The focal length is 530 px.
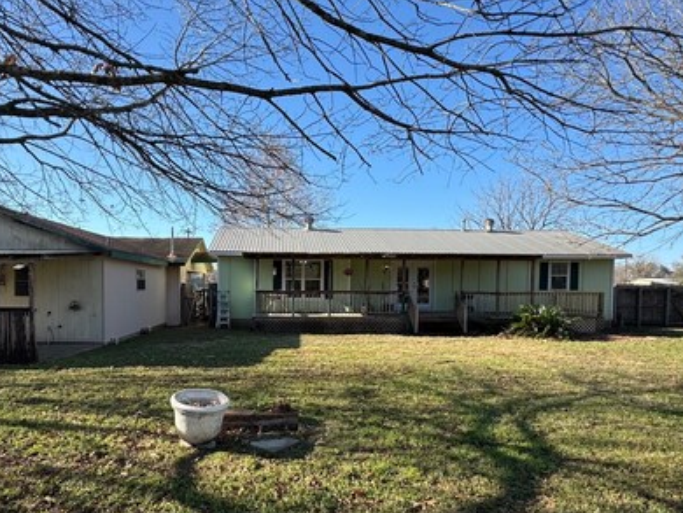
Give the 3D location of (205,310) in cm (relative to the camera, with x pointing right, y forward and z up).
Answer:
(-564, 2132, -228)

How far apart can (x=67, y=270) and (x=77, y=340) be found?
184 centimetres

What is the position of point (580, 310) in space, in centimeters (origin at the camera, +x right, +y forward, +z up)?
(784, 1844, -190)

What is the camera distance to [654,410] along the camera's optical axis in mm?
7037

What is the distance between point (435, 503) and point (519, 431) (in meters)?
2.34

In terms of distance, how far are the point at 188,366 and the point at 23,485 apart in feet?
18.7

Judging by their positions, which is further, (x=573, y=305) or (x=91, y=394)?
(x=573, y=305)

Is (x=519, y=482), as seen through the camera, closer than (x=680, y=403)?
Yes

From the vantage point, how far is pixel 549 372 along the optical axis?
9927mm

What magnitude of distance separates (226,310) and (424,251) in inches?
276

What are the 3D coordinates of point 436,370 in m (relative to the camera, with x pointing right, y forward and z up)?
(1.71, 9.79, -2.12)

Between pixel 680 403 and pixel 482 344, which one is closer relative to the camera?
pixel 680 403

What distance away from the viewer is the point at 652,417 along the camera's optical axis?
6661 millimetres

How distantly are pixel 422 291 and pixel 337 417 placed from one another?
45.6ft

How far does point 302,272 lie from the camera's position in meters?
19.2

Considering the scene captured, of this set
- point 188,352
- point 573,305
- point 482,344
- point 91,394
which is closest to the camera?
point 91,394

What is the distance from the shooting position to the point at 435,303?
64.5 feet

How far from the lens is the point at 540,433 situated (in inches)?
228

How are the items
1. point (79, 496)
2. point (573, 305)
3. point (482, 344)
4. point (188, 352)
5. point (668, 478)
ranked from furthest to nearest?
point (573, 305) > point (482, 344) > point (188, 352) > point (668, 478) > point (79, 496)

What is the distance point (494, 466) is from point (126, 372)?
6499 mm

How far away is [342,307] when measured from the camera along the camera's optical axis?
58.7 ft

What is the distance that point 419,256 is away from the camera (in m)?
17.9

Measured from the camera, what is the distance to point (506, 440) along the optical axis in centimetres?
550
